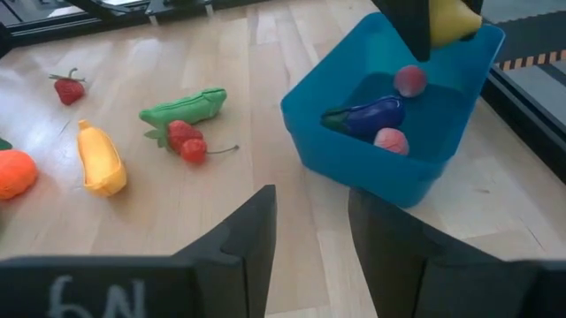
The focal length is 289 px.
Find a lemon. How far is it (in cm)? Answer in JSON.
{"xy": [453, 20], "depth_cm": 23.0}
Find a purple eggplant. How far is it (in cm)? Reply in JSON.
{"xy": [371, 115], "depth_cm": 26.1}
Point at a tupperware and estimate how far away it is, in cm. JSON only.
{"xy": [355, 159], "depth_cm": 21.0}
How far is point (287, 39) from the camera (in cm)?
43.3
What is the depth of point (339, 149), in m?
0.21
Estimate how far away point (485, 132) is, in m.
0.26
